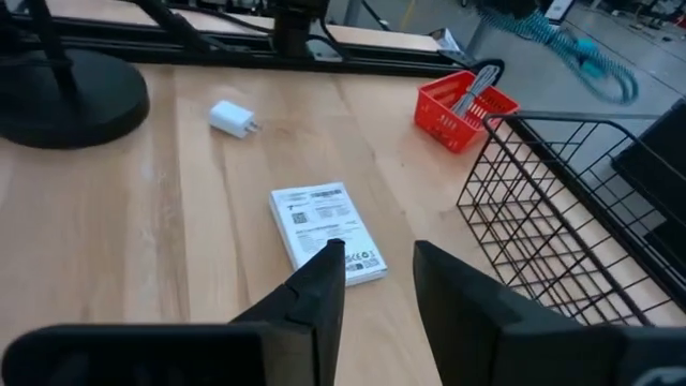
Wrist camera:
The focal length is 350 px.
fingers to the flat white printed packet forward along the gripper's pointing direction (inches) = 8
the flat white printed packet left-right relation to gripper = left
